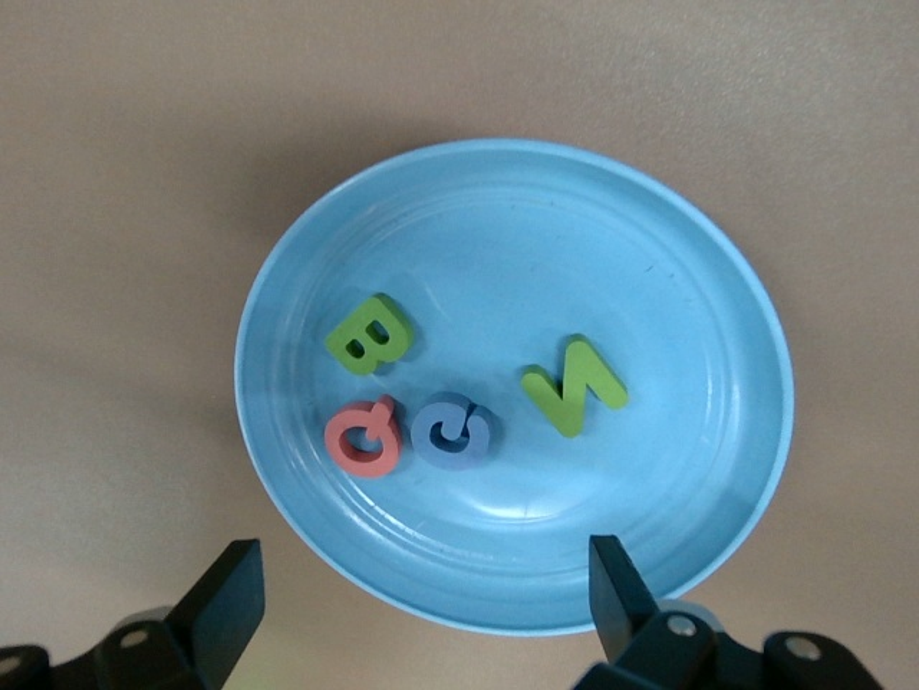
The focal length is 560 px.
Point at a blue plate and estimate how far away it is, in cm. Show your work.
Position in the image: (718, 476)
Opposite edges: (236, 388), (793, 388)
Span in the image = 793 - 236 = 557 px
Real span ~ 19.3 cm
Depth = focal length * real span / span in the image = 560 * 19.3 / 557 = 19.4 cm
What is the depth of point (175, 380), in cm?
24.2
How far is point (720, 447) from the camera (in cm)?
20.2
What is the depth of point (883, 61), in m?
0.163
